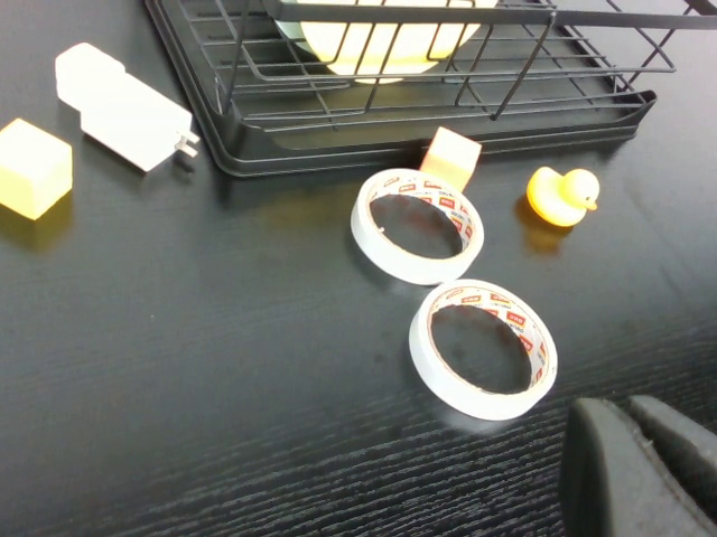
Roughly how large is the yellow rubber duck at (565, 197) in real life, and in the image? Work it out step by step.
Physical span ≈ 5.2 cm
Opposite edges: (526, 195), (594, 199)
Apparent span = √((594 - 526)² + (199 - 195)²) = 68 px
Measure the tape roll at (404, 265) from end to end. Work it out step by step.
Physical span ≈ 9.2 cm
Opposite edges: (357, 198), (475, 257)
Apparent span = √((475 - 357)² + (257 - 198)²) = 132 px
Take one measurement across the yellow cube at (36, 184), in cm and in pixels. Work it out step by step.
Physical span ≈ 5.4 cm
Opposite edges: (36, 128), (36, 218)
Apparent span = 218 - 128 = 90 px
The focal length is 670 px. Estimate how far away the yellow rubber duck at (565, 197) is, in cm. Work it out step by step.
Distance = focal length · physical span / apparent span = 670 · 5.2 / 68 = 51.2 cm
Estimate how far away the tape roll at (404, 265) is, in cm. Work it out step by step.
Distance = focal length · physical span / apparent span = 670 · 9.2 / 132 = 46.7 cm
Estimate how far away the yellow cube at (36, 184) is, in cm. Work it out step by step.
Distance = focal length · physical span / apparent span = 670 · 5.4 / 90 = 40.2 cm
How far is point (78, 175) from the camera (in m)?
0.438
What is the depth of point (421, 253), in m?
0.482
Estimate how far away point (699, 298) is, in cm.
54.0
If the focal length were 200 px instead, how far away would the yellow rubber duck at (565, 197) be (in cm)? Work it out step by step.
Distance = focal length · physical span / apparent span = 200 · 5.2 / 68 = 15.3 cm
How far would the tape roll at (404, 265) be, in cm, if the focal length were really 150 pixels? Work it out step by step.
Distance = focal length · physical span / apparent span = 150 · 9.2 / 132 = 10.5 cm
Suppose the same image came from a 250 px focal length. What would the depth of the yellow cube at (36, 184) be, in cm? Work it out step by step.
Distance = focal length · physical span / apparent span = 250 · 5.4 / 90 = 15.0 cm
